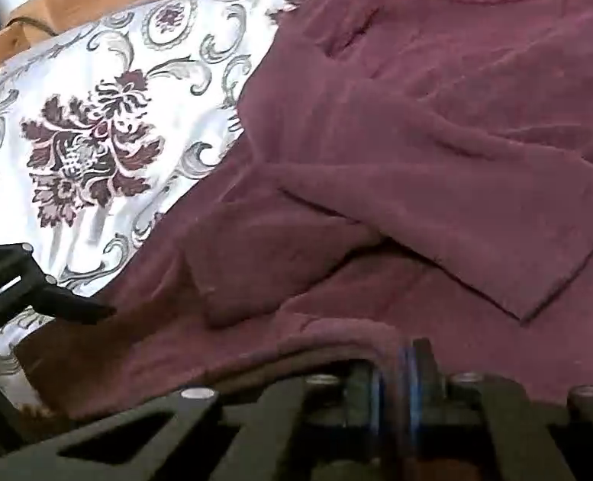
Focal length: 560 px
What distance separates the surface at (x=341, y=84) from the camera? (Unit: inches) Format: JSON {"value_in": 15}
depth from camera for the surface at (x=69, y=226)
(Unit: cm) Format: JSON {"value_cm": 47}
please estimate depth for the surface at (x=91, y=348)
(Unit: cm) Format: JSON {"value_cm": 33}
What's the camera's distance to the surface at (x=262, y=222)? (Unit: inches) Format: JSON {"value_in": 14}
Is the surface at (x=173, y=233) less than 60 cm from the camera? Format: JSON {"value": true}
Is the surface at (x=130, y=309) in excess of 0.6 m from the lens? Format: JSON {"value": false}
